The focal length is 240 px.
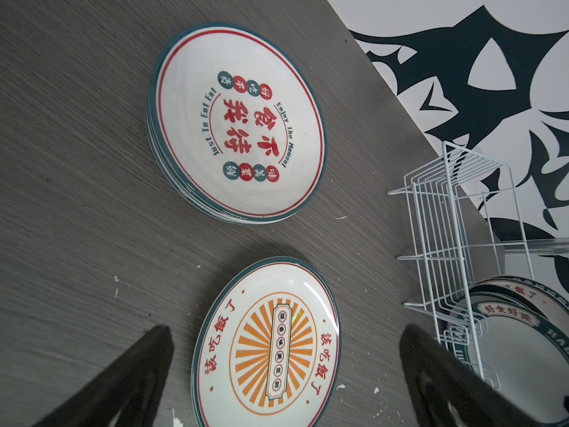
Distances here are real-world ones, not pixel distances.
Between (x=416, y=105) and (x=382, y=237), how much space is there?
0.34 meters

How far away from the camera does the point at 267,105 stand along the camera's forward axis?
275mm

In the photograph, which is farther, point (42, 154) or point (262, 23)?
point (262, 23)

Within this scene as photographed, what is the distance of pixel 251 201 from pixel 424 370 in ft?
0.61

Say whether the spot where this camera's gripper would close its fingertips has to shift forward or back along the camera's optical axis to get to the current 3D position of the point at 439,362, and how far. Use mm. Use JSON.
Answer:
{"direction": "back", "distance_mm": 21}

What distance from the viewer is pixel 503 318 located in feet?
1.40

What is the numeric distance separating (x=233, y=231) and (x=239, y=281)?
0.06 m

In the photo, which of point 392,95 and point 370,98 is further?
point 392,95

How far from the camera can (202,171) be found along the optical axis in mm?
215

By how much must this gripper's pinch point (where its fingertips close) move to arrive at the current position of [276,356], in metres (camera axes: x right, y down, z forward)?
(-0.007, 0.091, 0.154)

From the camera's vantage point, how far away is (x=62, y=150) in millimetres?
192

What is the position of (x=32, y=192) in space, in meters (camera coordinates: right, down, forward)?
(-0.193, -0.015, 0.179)

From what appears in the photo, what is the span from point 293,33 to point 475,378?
43.8 cm

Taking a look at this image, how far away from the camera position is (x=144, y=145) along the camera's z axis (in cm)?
22.7

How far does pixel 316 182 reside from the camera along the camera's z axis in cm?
28.2

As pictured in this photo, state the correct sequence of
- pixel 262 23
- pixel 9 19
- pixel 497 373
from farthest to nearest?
pixel 497 373 → pixel 262 23 → pixel 9 19

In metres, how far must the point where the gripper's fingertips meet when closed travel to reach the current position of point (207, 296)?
0.16

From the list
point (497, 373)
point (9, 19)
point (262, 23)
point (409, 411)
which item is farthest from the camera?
point (497, 373)

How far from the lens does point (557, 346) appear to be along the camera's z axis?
1.201ft

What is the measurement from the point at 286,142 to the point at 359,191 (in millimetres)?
180

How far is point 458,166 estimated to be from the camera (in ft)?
2.13

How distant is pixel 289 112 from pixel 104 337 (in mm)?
275

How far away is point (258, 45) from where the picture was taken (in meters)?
0.26

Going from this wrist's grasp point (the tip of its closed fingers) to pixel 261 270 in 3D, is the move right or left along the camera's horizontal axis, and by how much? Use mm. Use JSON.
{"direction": "left", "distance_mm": 23}

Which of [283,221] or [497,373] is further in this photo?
[497,373]

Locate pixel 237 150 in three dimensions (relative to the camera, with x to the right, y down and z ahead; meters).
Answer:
(-0.049, -0.061, 0.245)

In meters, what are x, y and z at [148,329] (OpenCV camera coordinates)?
(-0.119, 0.094, 0.208)
